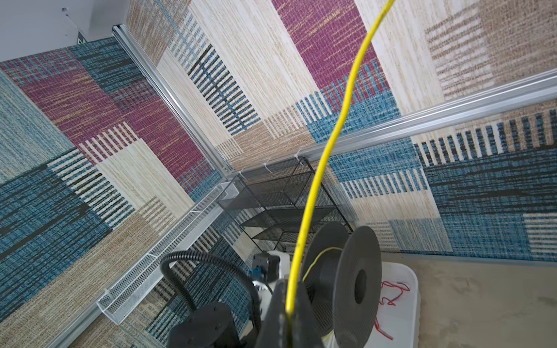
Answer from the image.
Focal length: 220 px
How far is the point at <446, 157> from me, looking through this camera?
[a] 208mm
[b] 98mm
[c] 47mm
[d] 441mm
d
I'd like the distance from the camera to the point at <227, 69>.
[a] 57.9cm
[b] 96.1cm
a
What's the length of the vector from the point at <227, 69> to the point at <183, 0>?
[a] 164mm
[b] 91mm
a
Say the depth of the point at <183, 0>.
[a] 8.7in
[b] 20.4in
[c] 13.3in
b
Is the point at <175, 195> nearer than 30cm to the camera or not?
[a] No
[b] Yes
a
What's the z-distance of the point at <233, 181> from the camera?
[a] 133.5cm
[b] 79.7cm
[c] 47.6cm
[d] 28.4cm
b
